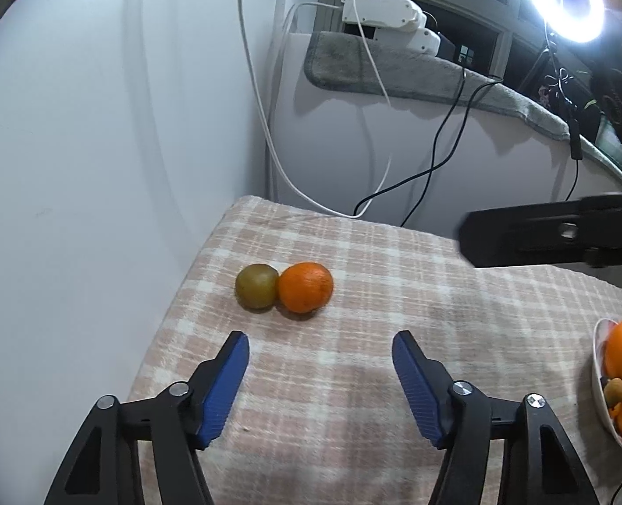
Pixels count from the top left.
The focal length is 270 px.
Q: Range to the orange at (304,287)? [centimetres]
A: roughly 17.3 cm
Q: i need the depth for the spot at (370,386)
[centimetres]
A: roughly 15.4 cm
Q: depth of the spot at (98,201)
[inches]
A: roughly 3.8 in
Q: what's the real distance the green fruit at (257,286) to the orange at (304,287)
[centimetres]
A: roughly 3.3 cm
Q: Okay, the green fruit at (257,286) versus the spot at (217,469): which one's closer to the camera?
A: the spot at (217,469)
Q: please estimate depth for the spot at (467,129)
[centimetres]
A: roughly 31.7 cm
